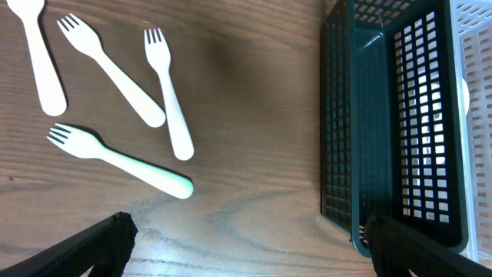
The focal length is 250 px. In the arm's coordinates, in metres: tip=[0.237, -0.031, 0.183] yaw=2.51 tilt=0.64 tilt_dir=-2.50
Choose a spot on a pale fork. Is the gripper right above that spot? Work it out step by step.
Pale fork: pixel (78, 142)
Going straight down, the gripper lands at: (209, 194)
Offset right in the image ≈ -0.136 m
Offset up in the image ≈ 0.053 m
Image right, in the arm's axes = (cos(yaw), sin(yaw)) = (cos(2.51), sin(2.51)) = (-0.807, 0.590)
Image up, in the arm's axes = (-sin(yaw), cos(yaw)) = (-0.590, -0.807)
Move = offset right × image right + offset up × image up = -0.136 × (-0.807, 0.590) + 0.053 × (-0.590, -0.807) = (0.078, -0.123) m
Goal = tip + move = (0.237, -0.031) + (0.078, -0.123) = (0.315, -0.154) m
Length of the move = √(0.078² + (-0.123)²) = 0.146 m
Lined up (within 0.02 m)? 0.146 ≥ 0.02, so no
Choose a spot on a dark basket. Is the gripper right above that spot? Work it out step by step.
Dark basket: pixel (392, 162)
Going straight down, the gripper lands at: (209, 194)
Offset right in the image ≈ 0.236 m
Offset up in the image ≈ 0.041 m
Image right, in the arm's axes = (cos(yaw), sin(yaw)) = (cos(2.51), sin(2.51)) = (-0.807, 0.590)
Image up, in the arm's axes = (-sin(yaw), cos(yaw)) = (-0.590, -0.807)
Move = offset right × image right + offset up × image up = 0.236 × (-0.807, 0.590) + 0.041 × (-0.590, -0.807) = (-0.215, 0.106) m
Goal = tip + move = (0.237, -0.031) + (-0.215, 0.106) = (0.022, 0.075) m
Length of the move = √((-0.215)² + 0.106²) = 0.240 m
Lined up (within 0.02 m)? 0.240 ≥ 0.02, so no
